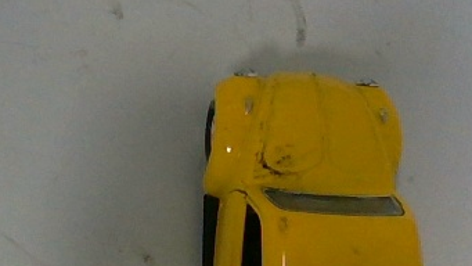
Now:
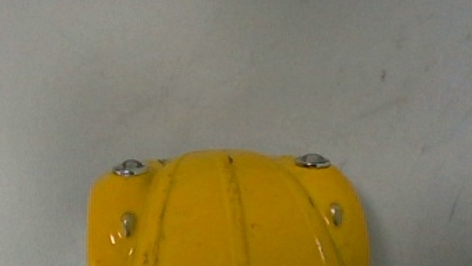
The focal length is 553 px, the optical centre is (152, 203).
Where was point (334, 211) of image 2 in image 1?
moved
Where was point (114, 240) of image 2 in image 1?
moved
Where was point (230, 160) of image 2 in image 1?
moved
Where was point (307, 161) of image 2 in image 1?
moved
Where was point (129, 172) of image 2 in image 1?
moved
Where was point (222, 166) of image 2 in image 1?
moved
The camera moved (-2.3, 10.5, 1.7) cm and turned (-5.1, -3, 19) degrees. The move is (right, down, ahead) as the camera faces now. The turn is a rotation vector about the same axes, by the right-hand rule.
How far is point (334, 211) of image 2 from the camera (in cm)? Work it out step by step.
Match in image 1: it moved, so can't triangulate
Depth by eye ≈ 8.6 cm
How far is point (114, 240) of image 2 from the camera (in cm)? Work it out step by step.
Match in image 1: it moved, so can't triangulate
Depth by eye ≈ 8.3 cm
